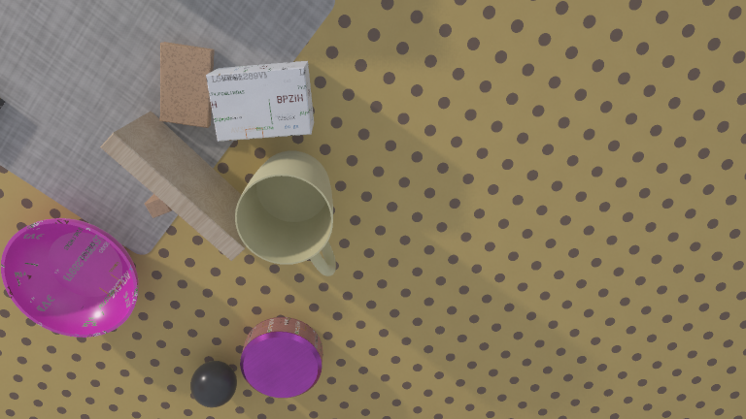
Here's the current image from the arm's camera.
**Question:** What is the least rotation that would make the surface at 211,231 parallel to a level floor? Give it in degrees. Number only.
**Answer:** 0

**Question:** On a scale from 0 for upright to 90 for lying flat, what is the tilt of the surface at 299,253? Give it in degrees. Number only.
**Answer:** 1

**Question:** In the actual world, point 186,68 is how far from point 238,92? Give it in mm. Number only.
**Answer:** 62

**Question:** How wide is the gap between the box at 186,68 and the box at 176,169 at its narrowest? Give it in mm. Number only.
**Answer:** 3

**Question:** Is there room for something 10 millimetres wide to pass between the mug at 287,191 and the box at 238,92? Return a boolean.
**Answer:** True

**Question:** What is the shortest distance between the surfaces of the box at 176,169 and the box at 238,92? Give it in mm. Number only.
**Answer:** 39

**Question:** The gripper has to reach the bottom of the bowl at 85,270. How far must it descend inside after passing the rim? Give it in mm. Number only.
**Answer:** 33

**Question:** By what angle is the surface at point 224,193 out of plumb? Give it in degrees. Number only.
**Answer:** 0

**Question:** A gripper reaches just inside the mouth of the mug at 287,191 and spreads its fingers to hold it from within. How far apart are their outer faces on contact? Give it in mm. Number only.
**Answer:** 76

